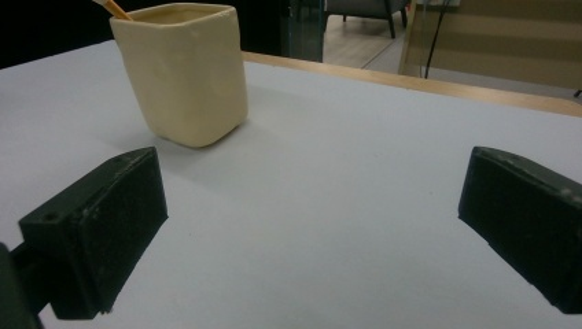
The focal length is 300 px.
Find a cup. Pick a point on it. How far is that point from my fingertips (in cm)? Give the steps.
Where the fingertips would meet: pixel (314, 181), depth ~ 11.2 cm
Cup: pixel (179, 41), depth ~ 21.8 cm
Forward = object depth - fingertip depth = 21.8 - 11.2 = 10.6 cm
Right of the fingertips ~ -9.0 cm
Down from the fingertips ~ -9.6 cm
Distance = sqrt(forward**2 + right**2 + down**2) = sqrt(10.6**2 + (-9.0)**2 + (-9.6)**2) = 16.9 cm
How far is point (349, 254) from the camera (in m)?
0.18
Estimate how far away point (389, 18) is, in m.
3.02
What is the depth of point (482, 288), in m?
0.16
